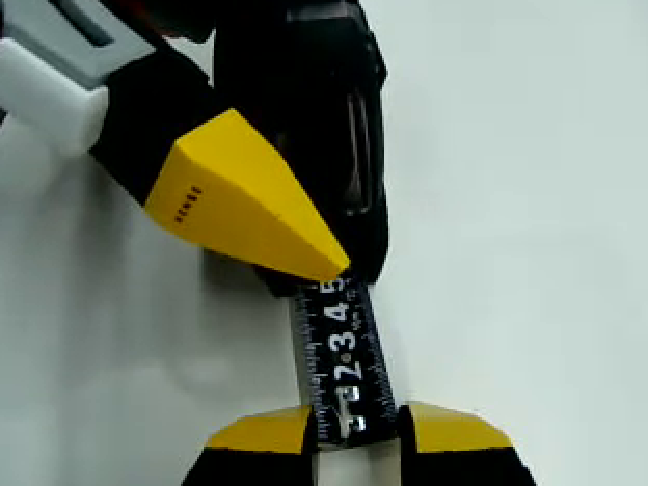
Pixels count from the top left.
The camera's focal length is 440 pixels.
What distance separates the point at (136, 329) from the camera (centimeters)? 14.6 cm.
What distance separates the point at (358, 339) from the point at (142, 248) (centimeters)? About 9.4 cm, straight-line.
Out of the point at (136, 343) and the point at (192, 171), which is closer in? It looks like the point at (192, 171) is nearer.
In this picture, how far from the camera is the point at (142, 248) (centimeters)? 16.5 cm from the camera.
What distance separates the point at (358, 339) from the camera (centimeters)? It's 12.6 cm away.
